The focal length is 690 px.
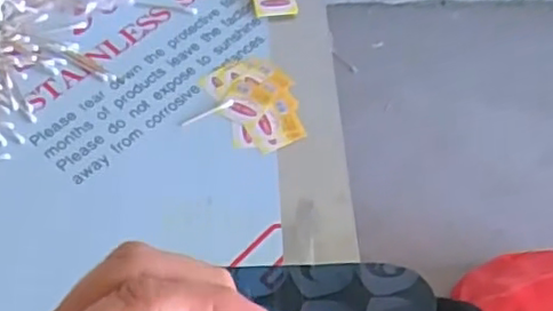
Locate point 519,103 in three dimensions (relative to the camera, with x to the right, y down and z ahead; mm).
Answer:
(420, -90, 1234)

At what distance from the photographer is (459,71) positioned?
1.27 metres

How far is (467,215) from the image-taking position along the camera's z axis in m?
1.05

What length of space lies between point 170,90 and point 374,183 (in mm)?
549

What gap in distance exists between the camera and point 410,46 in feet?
4.24

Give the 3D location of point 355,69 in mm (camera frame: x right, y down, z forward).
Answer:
(141, -153, 1246)

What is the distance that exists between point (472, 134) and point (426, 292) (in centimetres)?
71.2

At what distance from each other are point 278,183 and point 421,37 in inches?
32.83

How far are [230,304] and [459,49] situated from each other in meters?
1.18

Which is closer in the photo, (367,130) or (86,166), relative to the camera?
(86,166)

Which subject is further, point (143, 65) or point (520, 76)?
point (520, 76)

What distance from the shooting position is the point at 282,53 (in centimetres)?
63.6

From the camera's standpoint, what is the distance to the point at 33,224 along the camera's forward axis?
533 mm

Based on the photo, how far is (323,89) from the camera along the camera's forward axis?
0.61 m

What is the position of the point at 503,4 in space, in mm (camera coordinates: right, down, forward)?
(427, -286, 1348)

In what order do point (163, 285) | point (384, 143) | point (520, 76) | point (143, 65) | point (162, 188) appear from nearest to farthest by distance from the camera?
point (163, 285) → point (162, 188) → point (143, 65) → point (384, 143) → point (520, 76)

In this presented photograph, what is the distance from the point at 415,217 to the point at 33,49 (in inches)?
25.07

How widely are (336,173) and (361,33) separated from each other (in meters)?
0.79

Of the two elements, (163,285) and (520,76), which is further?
(520,76)

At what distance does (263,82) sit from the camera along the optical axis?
611mm

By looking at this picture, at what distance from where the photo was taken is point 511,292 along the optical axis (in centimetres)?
85.1

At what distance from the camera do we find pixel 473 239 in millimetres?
1014

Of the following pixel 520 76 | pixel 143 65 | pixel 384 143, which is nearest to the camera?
pixel 143 65
